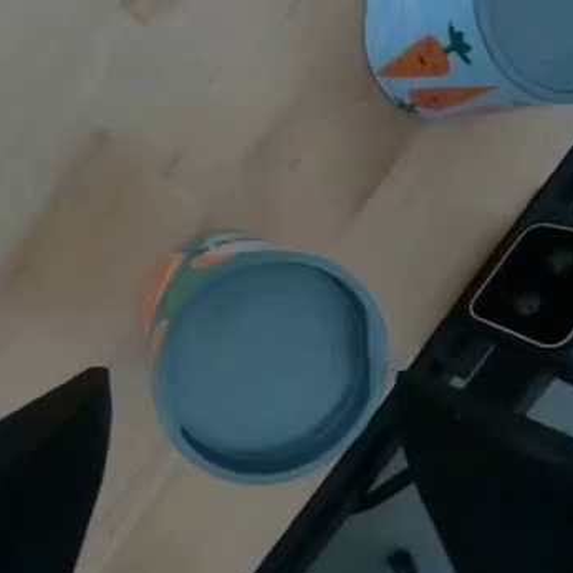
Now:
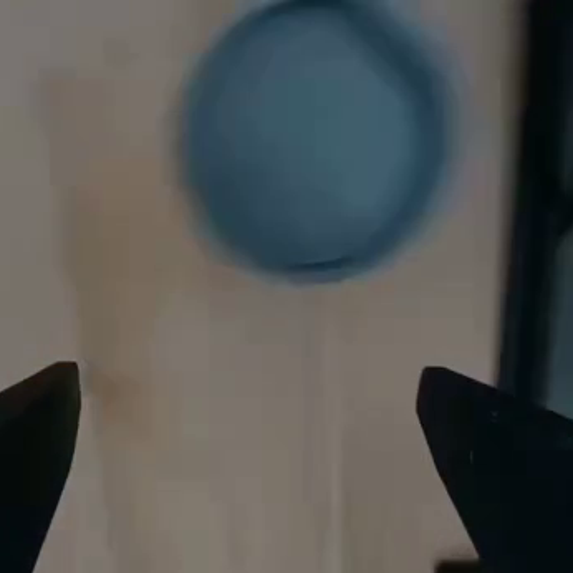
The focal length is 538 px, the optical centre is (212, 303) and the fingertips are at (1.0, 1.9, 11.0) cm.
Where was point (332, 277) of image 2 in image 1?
[190, 452]
